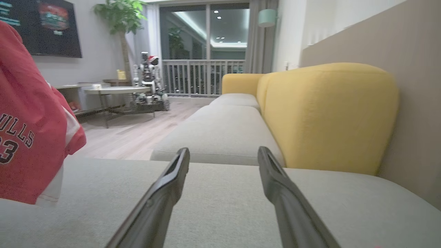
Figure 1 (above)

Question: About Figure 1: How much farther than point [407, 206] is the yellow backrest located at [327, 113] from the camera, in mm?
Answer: Approx. 205 millimeters.

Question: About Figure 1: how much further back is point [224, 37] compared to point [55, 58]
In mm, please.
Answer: Approx. 1628 millimeters.

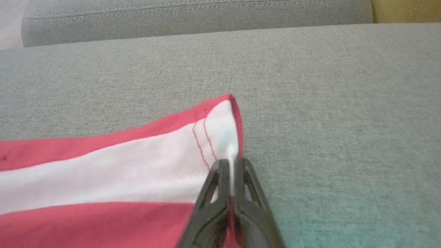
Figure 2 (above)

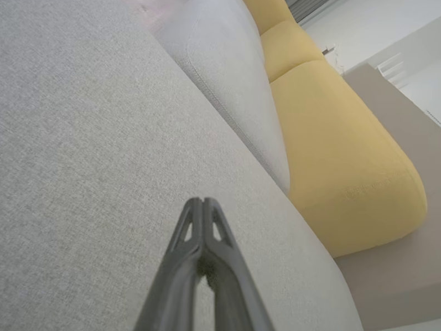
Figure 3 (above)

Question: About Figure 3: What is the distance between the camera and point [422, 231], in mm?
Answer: Approx. 906 millimeters.

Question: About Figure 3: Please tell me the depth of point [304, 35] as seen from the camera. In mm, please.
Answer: Approx. 2122 millimeters.

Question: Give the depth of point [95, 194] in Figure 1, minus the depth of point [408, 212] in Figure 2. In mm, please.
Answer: 250 millimeters.

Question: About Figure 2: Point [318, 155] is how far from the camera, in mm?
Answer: Approx. 131 millimeters.

